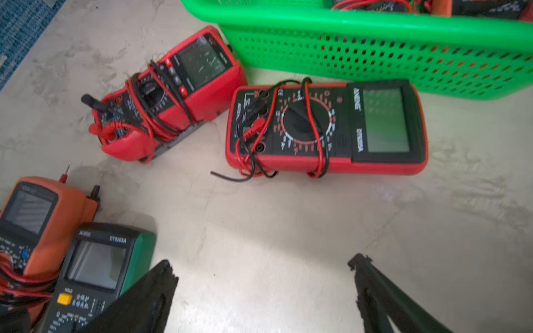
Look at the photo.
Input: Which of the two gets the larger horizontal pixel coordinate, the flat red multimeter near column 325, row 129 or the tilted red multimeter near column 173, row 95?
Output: the flat red multimeter
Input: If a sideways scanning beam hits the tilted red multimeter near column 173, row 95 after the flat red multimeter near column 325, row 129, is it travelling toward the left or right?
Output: left
